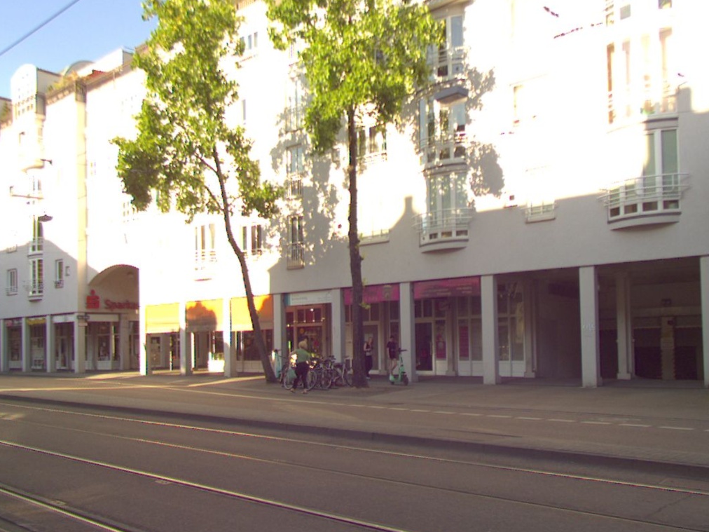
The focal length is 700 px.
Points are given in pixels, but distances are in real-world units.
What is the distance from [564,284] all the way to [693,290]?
478 cm

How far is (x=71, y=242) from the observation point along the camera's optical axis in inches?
1593

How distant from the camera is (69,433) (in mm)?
13345

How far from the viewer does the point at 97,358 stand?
144ft

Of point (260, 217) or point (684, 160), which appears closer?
point (684, 160)

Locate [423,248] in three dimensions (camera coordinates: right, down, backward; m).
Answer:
(2.38, -0.57, -24.26)

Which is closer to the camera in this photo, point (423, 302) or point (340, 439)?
point (340, 439)

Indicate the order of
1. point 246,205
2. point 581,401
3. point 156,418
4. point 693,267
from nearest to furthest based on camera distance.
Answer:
point 156,418, point 581,401, point 693,267, point 246,205

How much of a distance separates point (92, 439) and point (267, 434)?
3.23 m

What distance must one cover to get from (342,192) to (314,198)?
150cm

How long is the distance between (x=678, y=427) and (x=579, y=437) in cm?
287

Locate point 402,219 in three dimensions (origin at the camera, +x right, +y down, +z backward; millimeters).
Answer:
(1702, -1581, -25067)

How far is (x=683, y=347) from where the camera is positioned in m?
29.6

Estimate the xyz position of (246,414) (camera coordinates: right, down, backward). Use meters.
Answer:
(-2.44, 3.29, -15.64)

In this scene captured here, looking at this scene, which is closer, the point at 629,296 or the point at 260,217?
the point at 629,296

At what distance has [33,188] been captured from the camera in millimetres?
45544

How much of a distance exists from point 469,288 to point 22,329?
32.7 meters

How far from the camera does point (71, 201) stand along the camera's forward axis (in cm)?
4072

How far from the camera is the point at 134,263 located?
37.1m

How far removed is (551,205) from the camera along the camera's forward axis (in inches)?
849

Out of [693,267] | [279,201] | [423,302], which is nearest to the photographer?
[693,267]

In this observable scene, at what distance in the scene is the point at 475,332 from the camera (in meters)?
26.2

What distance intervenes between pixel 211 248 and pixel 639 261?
69.9ft
